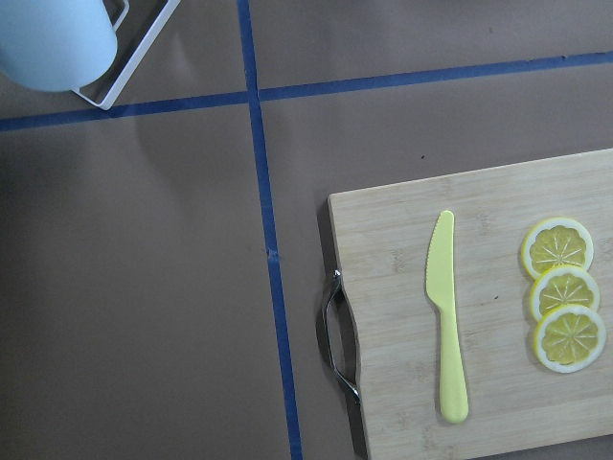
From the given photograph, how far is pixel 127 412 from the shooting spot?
0.378 m

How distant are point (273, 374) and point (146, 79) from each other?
27.2 cm

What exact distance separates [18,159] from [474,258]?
1.278 ft

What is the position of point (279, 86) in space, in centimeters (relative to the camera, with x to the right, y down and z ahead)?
(-2.3, -12.3, 37.7)

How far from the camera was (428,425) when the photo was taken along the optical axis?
37.4cm

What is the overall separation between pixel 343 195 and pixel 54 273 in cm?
25.1

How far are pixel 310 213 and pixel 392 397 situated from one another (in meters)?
0.169

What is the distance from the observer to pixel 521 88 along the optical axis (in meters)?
0.381

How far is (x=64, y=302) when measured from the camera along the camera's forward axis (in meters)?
0.375

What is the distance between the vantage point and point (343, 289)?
37.3 centimetres

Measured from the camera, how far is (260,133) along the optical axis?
377mm

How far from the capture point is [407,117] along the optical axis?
38.0 centimetres

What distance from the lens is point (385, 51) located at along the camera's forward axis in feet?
1.240

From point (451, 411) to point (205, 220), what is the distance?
0.855ft

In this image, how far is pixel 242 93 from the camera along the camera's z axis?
376mm

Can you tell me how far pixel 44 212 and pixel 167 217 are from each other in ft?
0.335

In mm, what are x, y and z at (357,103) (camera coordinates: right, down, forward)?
(43, -110, 378)

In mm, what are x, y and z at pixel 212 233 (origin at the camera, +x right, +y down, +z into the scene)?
(-80, 1, 378)
